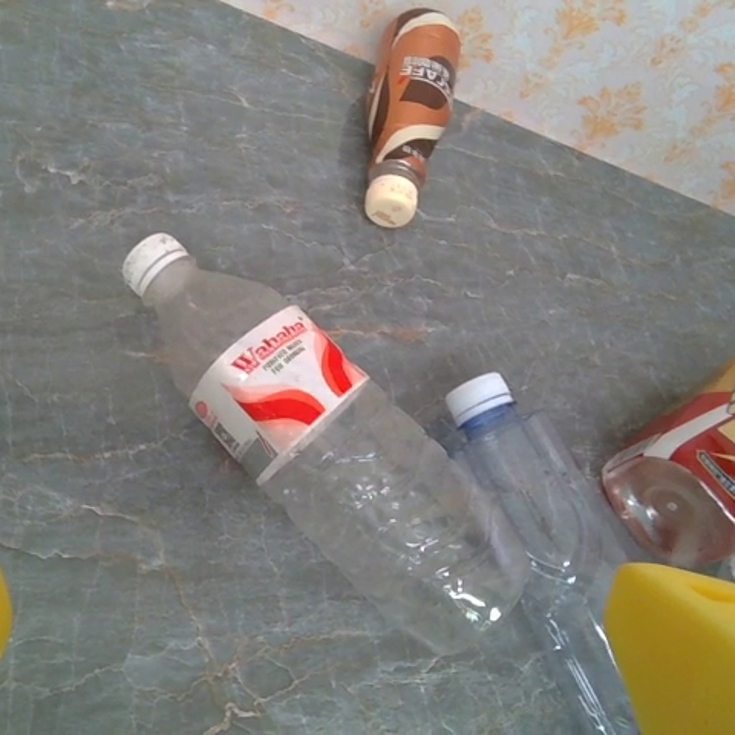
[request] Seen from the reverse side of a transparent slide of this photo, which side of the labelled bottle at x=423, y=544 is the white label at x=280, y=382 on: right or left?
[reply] right
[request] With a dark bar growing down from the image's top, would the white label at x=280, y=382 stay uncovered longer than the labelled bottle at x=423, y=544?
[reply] no
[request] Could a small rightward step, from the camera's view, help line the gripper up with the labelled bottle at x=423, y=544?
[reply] yes
